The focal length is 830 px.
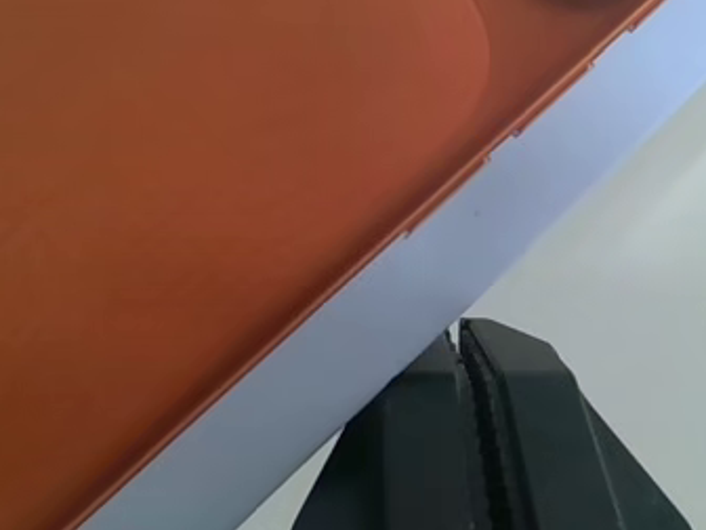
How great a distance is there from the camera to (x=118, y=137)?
0.266 feet

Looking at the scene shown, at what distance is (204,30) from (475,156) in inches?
1.18

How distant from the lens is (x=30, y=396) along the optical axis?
3.21 inches

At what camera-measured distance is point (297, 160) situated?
0.084 metres

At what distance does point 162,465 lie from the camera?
0.073 meters

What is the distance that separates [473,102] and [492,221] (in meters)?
0.017

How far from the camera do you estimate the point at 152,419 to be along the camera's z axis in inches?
3.27

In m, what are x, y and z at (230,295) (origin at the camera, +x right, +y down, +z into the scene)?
(-0.012, 0.003, 0.083)

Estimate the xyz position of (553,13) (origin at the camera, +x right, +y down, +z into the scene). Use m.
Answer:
(0.021, -0.027, 0.087)

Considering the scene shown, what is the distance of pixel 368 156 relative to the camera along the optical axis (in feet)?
0.280

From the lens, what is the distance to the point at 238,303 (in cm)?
8.4

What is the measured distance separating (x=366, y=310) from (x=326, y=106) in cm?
2.3

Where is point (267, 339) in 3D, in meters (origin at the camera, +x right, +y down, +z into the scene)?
(-0.009, 0.008, 0.085)

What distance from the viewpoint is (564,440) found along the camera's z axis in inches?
2.75

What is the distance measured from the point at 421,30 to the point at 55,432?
5.5cm

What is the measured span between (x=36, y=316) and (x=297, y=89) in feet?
0.111

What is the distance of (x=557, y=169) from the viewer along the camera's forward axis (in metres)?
0.078

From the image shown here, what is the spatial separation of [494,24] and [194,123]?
3.3 centimetres
